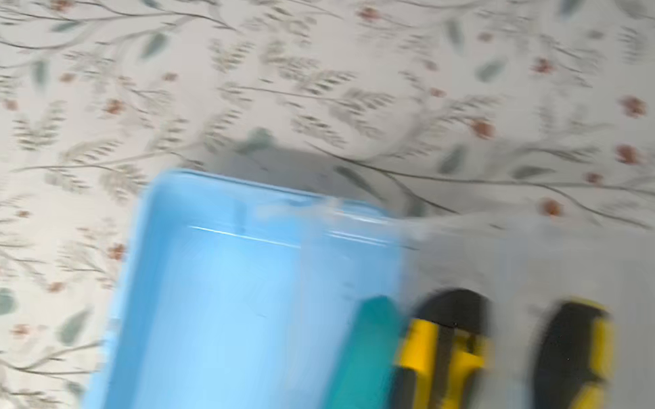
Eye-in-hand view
> distance from camera to the screwdriver @ (560,405)?
around 19.7 cm
> Camera-to-point at (311,137) range?
around 36.9 cm
> What depth would a depth sensor at the camera report for the point at (559,106)?
around 41.4 cm
> Quick one: depth of the point at (515,193)?
around 38.1 cm
> How far does the camera sit from the point at (0,67)?
around 34.1 cm
> depth from camera for the point at (228,133)
around 35.8 cm
